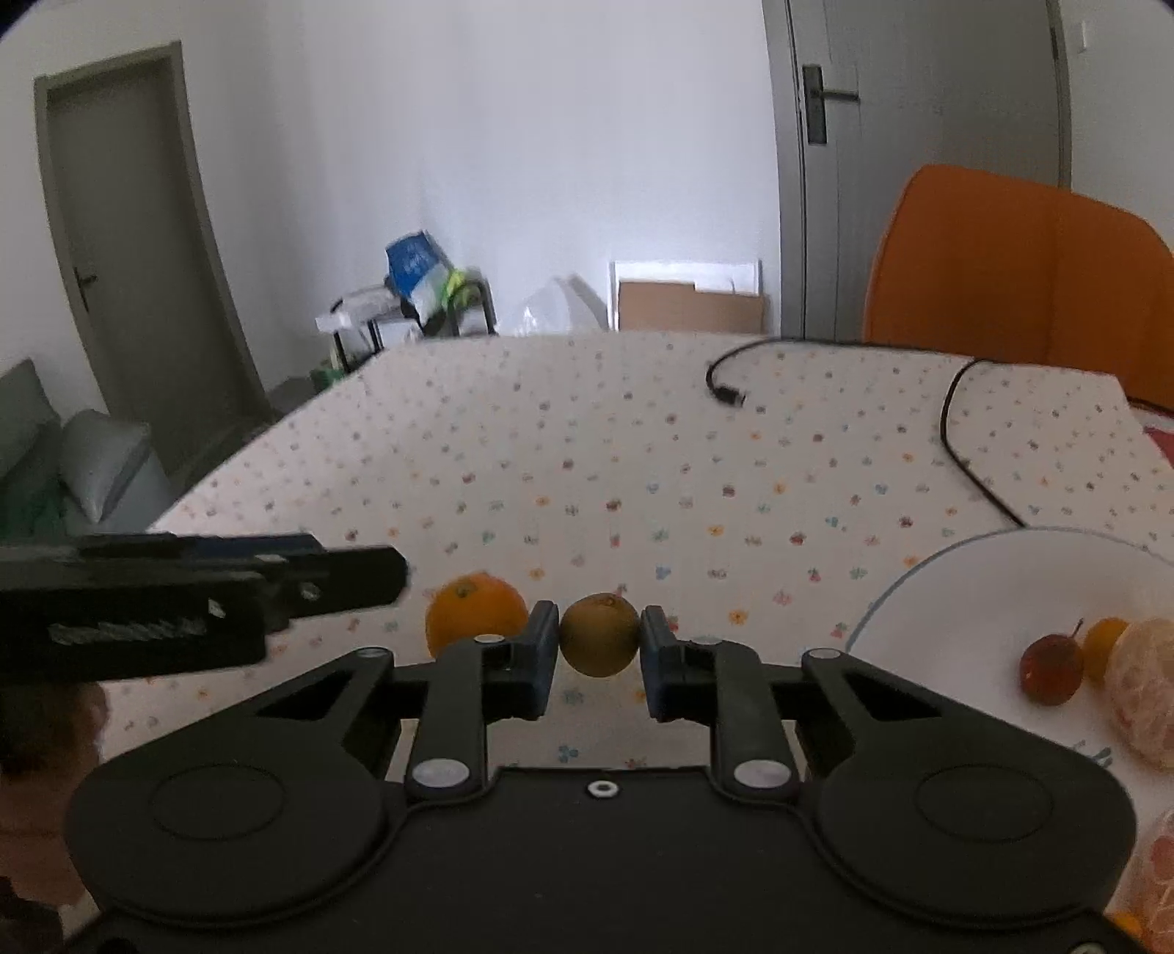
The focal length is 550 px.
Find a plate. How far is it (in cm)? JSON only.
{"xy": [955, 624], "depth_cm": 15.3}
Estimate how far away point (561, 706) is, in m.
0.182
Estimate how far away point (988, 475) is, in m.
0.247
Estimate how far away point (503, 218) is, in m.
1.654
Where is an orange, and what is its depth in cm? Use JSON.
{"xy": [478, 604], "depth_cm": 18.6}
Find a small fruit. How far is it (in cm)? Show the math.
Pixel: (601, 627)
Endpoints: (599, 594), (599, 677)
Span in pixels = 677 - 594 = 83 px
Real span ≈ 2.1 cm
Distance = focal length × real span / span in pixels = 550 × 2.1 / 83 = 13.9 cm
